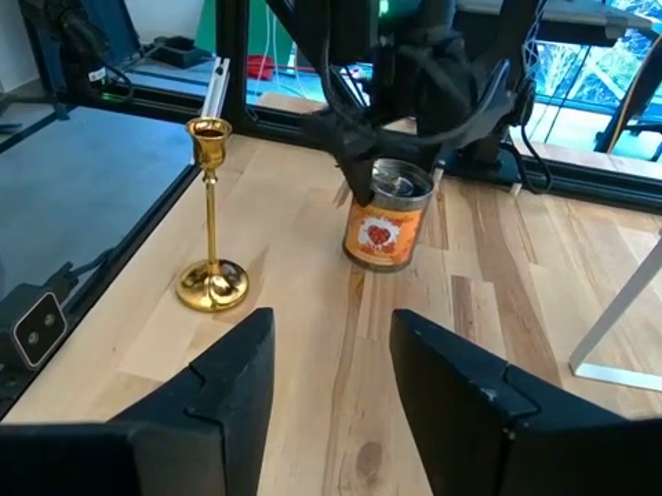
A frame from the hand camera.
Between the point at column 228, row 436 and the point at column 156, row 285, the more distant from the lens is the point at column 156, row 285.
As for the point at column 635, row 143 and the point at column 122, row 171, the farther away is the point at column 635, row 143.
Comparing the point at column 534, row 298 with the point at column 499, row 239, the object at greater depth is the point at column 499, row 239.
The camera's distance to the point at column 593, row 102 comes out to 321 cm.
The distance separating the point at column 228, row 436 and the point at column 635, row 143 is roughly 353 cm.
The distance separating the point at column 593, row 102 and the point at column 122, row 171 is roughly 311 cm.
